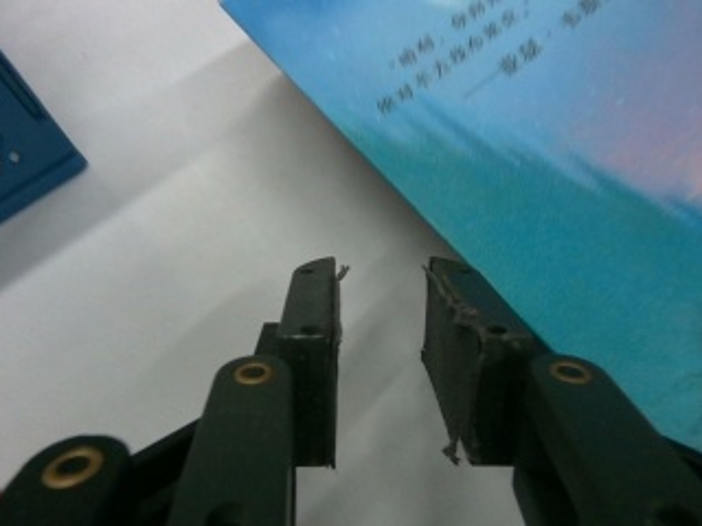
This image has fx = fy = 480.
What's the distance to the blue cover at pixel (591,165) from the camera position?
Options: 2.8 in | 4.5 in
4.5 in

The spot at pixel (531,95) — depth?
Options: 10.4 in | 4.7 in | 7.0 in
4.7 in

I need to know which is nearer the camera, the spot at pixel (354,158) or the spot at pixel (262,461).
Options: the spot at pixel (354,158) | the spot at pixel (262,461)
the spot at pixel (262,461)

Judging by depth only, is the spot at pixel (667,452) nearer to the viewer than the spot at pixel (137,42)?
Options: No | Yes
Yes

